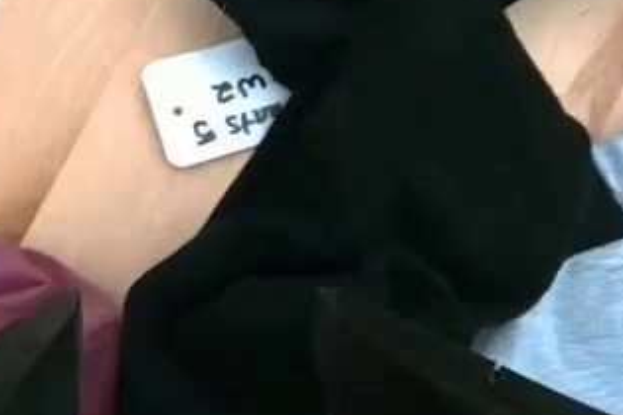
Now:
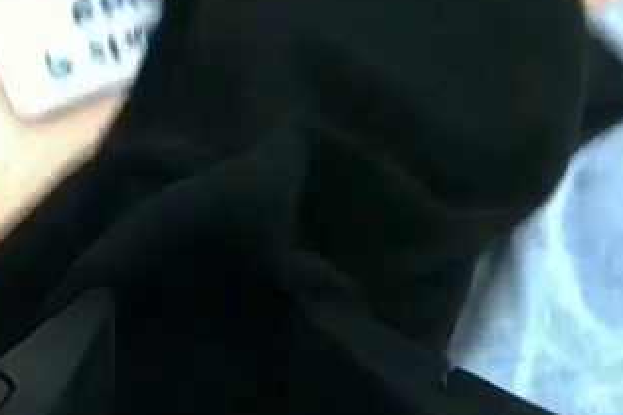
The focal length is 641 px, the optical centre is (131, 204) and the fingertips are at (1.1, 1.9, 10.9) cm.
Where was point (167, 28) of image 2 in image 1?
[284, 126]
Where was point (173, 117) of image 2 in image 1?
[272, 200]
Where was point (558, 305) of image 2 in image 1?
[539, 351]
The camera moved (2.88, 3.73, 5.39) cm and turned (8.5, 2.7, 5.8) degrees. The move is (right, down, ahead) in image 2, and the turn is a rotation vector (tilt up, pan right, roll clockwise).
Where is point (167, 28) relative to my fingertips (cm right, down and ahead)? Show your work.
Same point in image 1: (284, 126)
Lens distortion: small
Corrected for the turn = (284, 126) rotated by (-8.5, -2.7, -5.8) degrees = (248, 208)
Shift in y = 208 - 28 = 180 px
Pixels from centre = 208 - 204 = 4 px
Depth = (focal length * move down - pixels from centre * move ahead) / shift = (641 * 3.73 - 4 * 5.39) / 180 = (2390.93 - 21.56) / 180 = 2369.37 / 180 = 13.2 cm
Right of the camera = (x - centre x) * depth / focal length = (167 - 131) * 13.2 / 641 = 0.7 cm
Down from the camera = (y - centre y) * depth / focal length = (28 - 204) * 13.2 / 641 = -3.6 cm
Offset = (right, down, depth) - fingertips = (0.7, -3.6, 13.2) - (1.1, 1.9, 10.9) = (-0.4, -5.5, 2.3) cm
Between the fingers? no
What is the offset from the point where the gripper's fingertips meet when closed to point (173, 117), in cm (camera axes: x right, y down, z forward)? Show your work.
Same point in image 1: (272, 200)
Lens distortion: small
Corrected for the turn = (272, 200) rotated by (-8.5, -2.7, -5.8) degrees = (245, 282)
Shift in y = 282 - 117 = 165 px
Pixels from centre = 282 - 204 = 78 px
Depth = (focal length * move down - pixels from centre * move ahead) / shift = (641 * 3.73 - 78 * 5.39) / 165 = (2390.93 - 420.42) / 165 = 1970.51 / 165 = 11.9 cm
Right of the camera = (x - centre x) * depth / focal length = (173 - 131) * 11.9 / 641 = 0.8 cm
Down from the camera = (y - centre y) * depth / focal length = (117 - 204) * 11.9 / 641 = -1.6 cm
Offset = (right, down, depth) - fingertips = (0.8, -1.6, 11.9) - (1.1, 1.9, 10.9) = (-0.3, -3.5, 1.0) cm
Between the fingers? no
